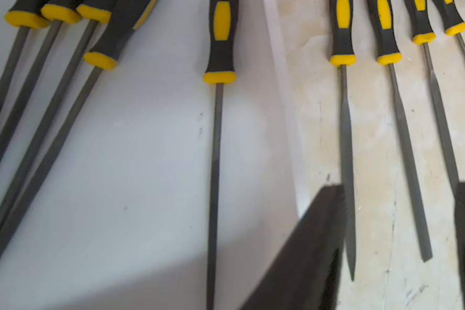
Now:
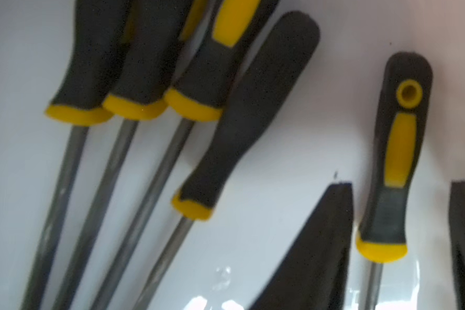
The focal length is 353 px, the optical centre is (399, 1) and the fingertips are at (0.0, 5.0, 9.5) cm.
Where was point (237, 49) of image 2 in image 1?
out of view
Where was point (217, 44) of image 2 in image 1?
out of view
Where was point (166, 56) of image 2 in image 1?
out of view
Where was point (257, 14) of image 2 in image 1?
out of view
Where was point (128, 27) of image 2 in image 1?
out of view
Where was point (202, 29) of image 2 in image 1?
out of view
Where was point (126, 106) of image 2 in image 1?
[55, 8]
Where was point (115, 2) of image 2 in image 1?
out of view
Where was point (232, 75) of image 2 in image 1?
out of view
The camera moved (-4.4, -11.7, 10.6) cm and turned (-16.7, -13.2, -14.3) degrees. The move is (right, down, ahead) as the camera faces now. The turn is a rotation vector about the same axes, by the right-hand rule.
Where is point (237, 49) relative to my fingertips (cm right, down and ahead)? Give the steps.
In image 1: out of view, so can't triangulate
Depth: about 10.2 cm
Right of the camera = (x - centre x) * depth / focal length = (237 - 399) * 10.2 / 353 = -4.7 cm
Down from the camera = (y - centre y) * depth / focal length = (49 - 1) * 10.2 / 353 = 1.4 cm
From the fingertips = (right, down, depth) - fingertips = (-4.7, 1.4, 10.2) - (0.0, 5.0, 9.5) = (-4.7, -3.6, 0.7) cm
Between the fingers? no
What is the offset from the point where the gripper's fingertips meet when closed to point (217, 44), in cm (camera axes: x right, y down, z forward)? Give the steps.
In image 1: out of view, so can't triangulate
Depth: about 10.0 cm
Right of the camera = (x - centre x) * depth / focal length = (217 - 399) * 10.0 / 353 = -5.2 cm
Down from the camera = (y - centre y) * depth / focal length = (44 - 1) * 10.0 / 353 = 1.2 cm
From the fingertips = (right, down, depth) - fingertips = (-5.2, 1.2, 10.0) - (0.0, 5.0, 9.5) = (-5.2, -3.8, 0.5) cm
Between the fingers? no
